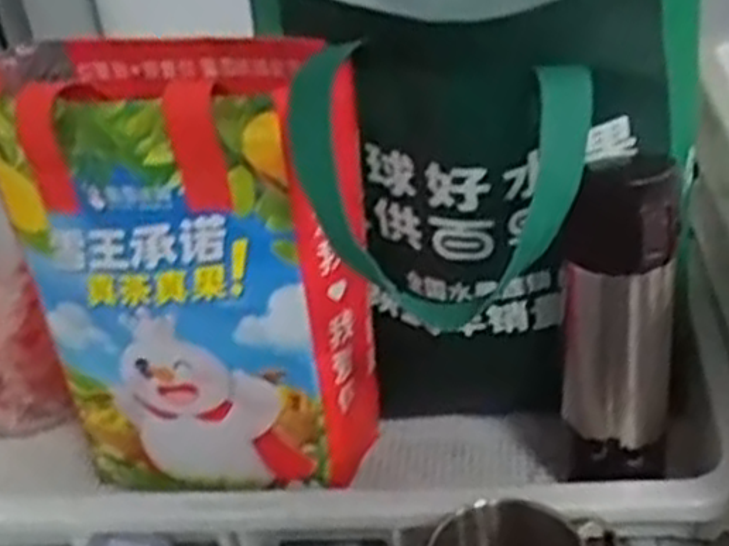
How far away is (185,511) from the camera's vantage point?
60.4 cm

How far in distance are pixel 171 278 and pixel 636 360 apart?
0.875 feet

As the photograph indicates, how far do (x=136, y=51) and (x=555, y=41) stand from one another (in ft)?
0.834

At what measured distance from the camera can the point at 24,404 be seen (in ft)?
2.503

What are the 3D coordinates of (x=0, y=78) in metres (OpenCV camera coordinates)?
(-0.214, -0.115, 0.589)

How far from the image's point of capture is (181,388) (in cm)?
59.8

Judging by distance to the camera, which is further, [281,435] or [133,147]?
[281,435]

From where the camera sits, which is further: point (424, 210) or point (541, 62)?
point (424, 210)

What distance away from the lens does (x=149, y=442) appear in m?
0.636

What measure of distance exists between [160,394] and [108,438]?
0.249ft

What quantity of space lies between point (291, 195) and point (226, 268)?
61 millimetres

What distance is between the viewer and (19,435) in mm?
767

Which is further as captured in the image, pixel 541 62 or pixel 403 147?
pixel 403 147

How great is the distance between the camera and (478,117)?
51.9cm

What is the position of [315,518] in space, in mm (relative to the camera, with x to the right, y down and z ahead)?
(-29, 149, 599)

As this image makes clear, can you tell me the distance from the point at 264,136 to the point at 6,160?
6.04 inches

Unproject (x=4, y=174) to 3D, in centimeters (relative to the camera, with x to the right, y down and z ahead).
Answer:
(-19.9, -5.5, 55.4)

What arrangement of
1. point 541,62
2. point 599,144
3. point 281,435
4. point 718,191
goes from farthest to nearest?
point 718,191
point 281,435
point 599,144
point 541,62

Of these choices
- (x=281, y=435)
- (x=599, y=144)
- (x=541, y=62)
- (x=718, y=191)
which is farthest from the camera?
(x=718, y=191)

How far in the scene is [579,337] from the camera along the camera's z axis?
556mm

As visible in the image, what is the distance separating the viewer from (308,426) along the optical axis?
1.945 feet

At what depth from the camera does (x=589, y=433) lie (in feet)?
1.920

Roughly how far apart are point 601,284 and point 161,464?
308 millimetres
